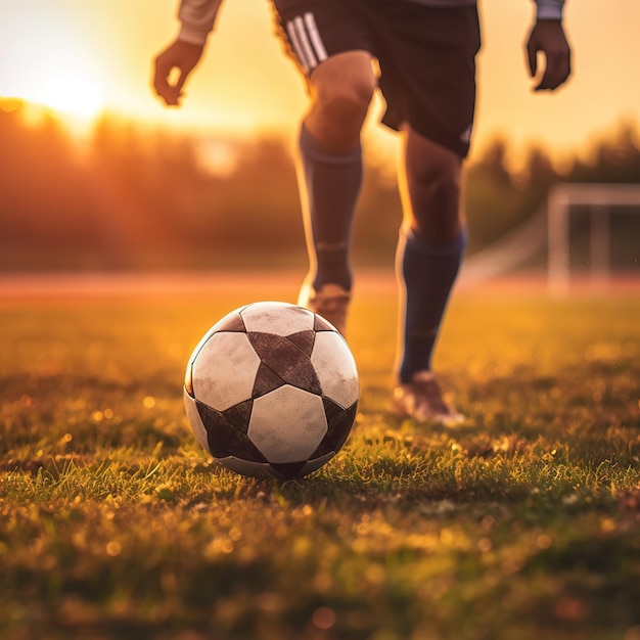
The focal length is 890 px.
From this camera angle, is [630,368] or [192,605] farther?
[630,368]

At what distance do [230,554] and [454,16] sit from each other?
9.15 feet

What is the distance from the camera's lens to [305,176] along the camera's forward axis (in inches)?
162

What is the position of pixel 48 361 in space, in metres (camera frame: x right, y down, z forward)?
(-2.14, 0.33, 7.00)

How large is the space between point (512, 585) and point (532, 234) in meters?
33.9

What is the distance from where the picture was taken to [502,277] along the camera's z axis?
92.9 feet

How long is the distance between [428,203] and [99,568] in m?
2.61

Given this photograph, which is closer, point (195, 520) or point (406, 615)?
point (406, 615)

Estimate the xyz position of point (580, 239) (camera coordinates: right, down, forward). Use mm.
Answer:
(9285, -2864, 31672)

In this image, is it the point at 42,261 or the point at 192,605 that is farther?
the point at 42,261

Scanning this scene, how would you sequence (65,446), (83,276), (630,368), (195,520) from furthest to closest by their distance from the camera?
(83,276) > (630,368) > (65,446) > (195,520)

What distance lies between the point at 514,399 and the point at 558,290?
60.9 feet

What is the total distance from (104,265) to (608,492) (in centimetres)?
3129

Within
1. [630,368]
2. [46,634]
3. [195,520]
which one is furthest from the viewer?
[630,368]

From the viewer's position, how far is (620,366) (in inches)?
240

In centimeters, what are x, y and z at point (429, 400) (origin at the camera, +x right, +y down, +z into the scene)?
(53, 39, 426)

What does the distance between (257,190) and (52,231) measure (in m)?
8.69

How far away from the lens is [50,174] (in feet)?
111

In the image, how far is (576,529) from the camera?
2.14 meters

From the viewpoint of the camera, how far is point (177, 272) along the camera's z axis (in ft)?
104

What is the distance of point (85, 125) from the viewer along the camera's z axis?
33.9 m

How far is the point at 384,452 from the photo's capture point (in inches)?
129

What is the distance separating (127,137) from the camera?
3600 centimetres
